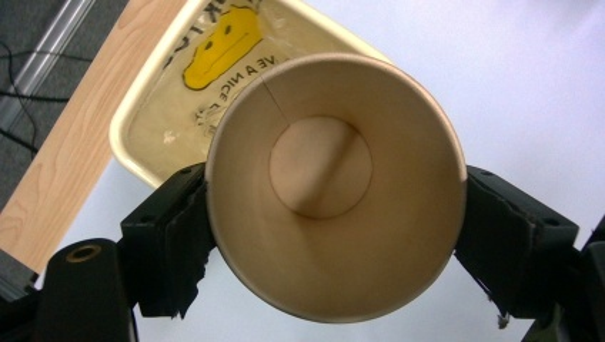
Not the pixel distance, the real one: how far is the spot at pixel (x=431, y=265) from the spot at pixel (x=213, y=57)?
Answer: In the real scene, the spot at pixel (x=431, y=265) and the spot at pixel (x=213, y=57) are separated by 246 mm, point to point.
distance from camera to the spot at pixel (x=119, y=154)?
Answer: The spot at pixel (x=119, y=154) appears at a camera distance of 206 mm.
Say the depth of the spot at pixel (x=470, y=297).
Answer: The depth of the spot at pixel (x=470, y=297) is 339 mm.
